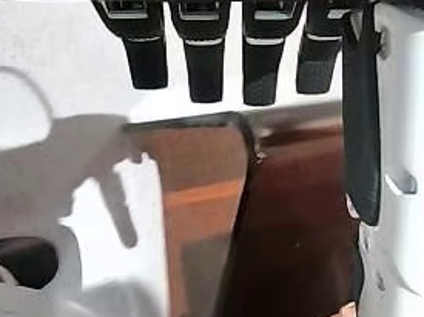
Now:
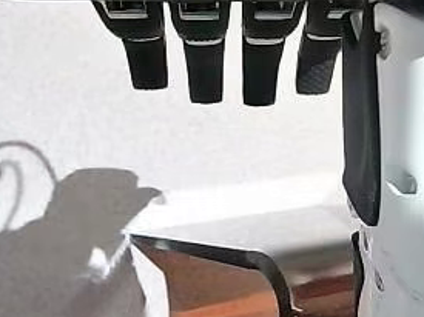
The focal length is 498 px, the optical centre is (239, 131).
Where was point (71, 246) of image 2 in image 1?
[70, 135]
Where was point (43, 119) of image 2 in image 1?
[36, 15]
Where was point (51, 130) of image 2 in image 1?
[44, 26]
